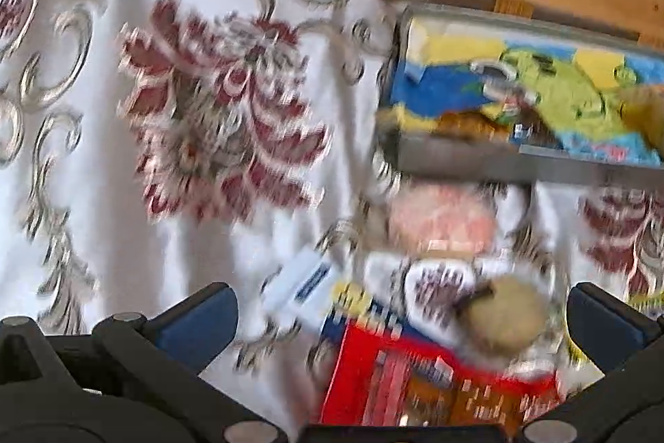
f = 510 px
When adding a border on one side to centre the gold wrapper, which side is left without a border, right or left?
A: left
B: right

A

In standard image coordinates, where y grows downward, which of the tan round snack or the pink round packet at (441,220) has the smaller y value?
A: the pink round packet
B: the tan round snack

A

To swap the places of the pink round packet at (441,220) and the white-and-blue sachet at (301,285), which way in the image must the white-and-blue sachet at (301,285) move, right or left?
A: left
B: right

B

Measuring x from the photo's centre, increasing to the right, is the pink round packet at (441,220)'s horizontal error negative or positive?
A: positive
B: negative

A

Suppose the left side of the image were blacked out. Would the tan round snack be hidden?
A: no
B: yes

A

